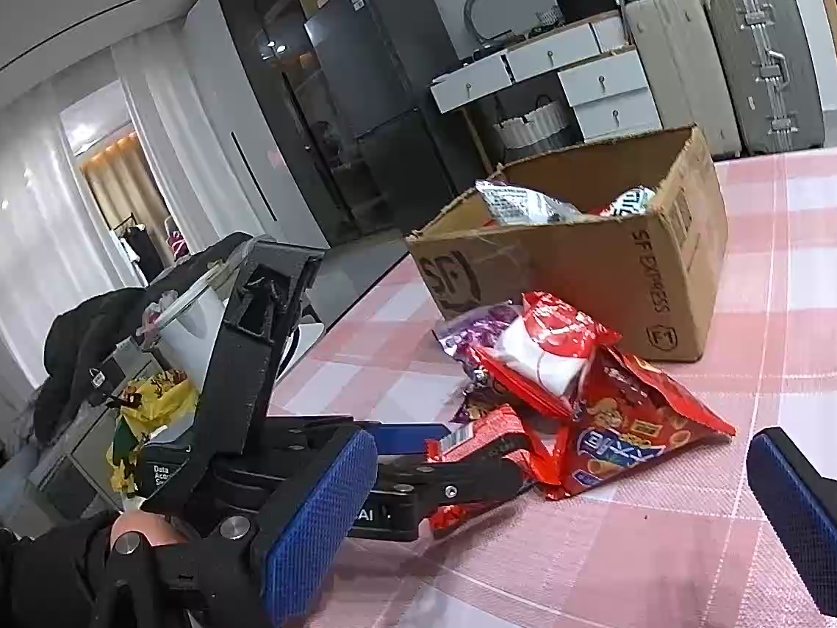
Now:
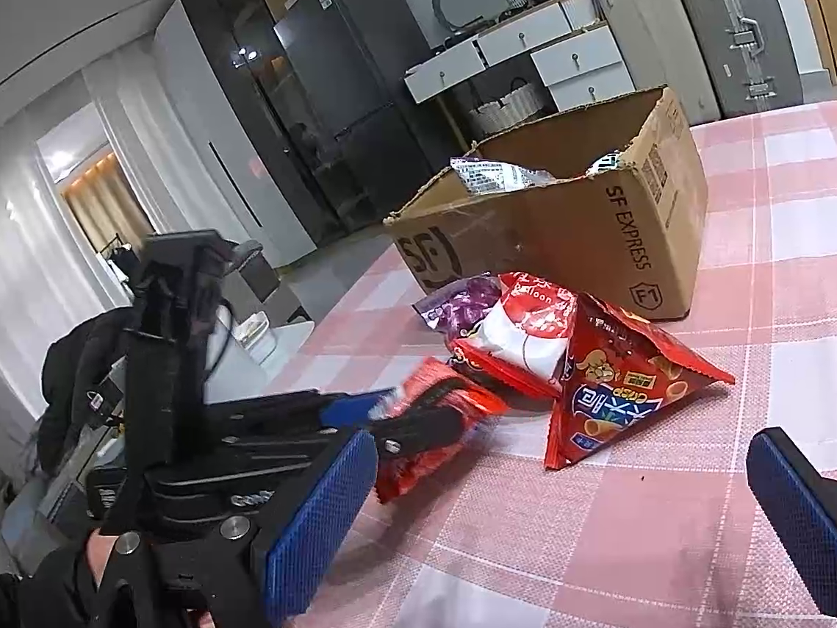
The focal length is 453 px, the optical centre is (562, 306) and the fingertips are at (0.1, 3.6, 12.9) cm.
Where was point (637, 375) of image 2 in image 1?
[644, 423]
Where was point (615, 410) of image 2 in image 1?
[619, 453]
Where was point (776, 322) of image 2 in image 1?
[786, 372]
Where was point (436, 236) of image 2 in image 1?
[458, 260]
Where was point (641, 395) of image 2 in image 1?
[646, 442]
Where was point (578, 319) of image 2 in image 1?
[594, 364]
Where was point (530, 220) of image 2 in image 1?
[555, 254]
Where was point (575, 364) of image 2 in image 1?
[585, 408]
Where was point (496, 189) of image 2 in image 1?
[521, 217]
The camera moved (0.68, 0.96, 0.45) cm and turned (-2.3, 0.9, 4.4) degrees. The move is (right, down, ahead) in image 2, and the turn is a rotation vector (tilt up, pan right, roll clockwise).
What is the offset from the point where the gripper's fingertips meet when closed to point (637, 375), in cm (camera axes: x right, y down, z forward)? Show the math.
Same point in image 1: (644, 423)
Lens distortion: too large to triangulate
Estimated depth ≈ 19.2 cm
Right of the camera = (x - centre x) × depth / focal length = (637 - 562) × 19.2 / 453 = 3.2 cm
Down from the camera = (y - centre y) × depth / focal length = (375 - 306) × 19.2 / 453 = 2.9 cm
Offset = (right, down, depth) - fingertips = (3.2, 2.9, 19.2) - (0.1, 3.6, 12.9) = (3.1, -0.7, 6.3) cm
Is that point where the fingertips would close? no
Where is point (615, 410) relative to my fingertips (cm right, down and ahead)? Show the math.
Same point in image 1: (619, 453)
Lens distortion: too large to triangulate
Estimated depth ≈ 19.8 cm
Right of the camera ≈ 2.4 cm
Down from the camera ≈ 4.7 cm
Offset = (right, down, depth) - fingertips = (2.4, 4.7, 19.8) - (0.1, 3.6, 12.9) = (2.3, 1.1, 6.9) cm
Is that point where the fingertips would close? no
